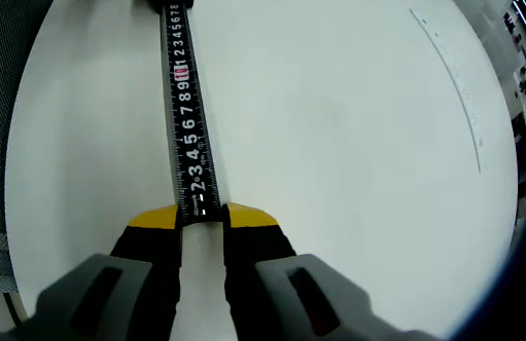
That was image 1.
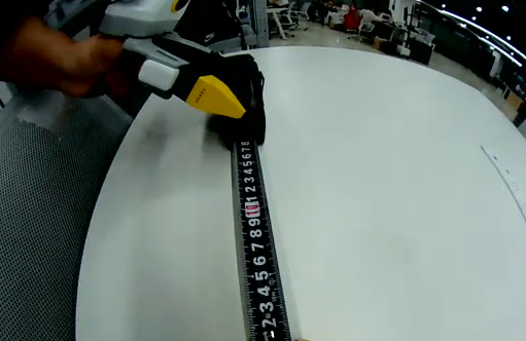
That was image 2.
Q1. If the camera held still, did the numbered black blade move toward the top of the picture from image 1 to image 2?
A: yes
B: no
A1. B: no

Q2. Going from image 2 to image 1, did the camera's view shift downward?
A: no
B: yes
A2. B: yes

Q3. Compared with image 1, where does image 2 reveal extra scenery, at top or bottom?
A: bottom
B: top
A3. B: top

